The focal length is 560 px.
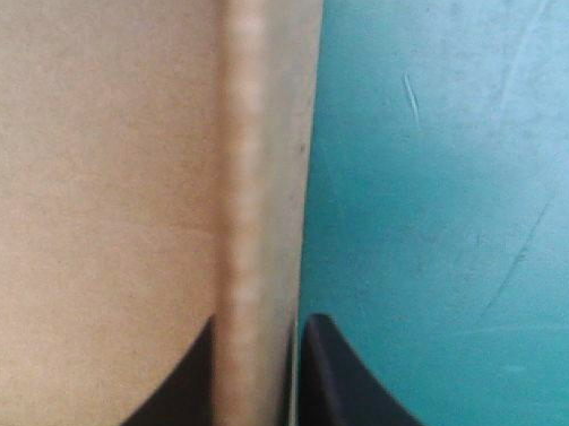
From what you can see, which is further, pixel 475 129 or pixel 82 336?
pixel 82 336

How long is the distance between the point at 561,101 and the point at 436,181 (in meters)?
0.035

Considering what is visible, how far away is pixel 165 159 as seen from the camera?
15.6 centimetres

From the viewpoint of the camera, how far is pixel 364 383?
9.1cm

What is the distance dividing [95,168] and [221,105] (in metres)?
0.042

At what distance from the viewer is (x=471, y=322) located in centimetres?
16.4

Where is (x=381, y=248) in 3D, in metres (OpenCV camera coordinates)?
(0.027, 0.010, 0.160)

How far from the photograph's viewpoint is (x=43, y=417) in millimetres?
191

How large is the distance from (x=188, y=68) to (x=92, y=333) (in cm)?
9.0

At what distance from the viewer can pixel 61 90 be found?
0.498 feet

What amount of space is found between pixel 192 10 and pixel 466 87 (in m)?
0.072

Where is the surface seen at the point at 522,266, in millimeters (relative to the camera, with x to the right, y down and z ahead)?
(65, 15, 157)

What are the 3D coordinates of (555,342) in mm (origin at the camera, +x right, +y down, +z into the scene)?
(77, 37, 164)

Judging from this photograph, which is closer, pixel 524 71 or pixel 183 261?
pixel 524 71

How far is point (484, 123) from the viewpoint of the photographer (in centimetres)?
14.5

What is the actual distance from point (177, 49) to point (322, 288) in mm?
79

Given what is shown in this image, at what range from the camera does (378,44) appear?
14.1 centimetres

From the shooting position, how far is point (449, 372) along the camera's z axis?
0.171 meters

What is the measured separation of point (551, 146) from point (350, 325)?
7.4 centimetres

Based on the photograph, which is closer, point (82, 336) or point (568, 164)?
point (568, 164)

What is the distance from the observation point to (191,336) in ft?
0.572
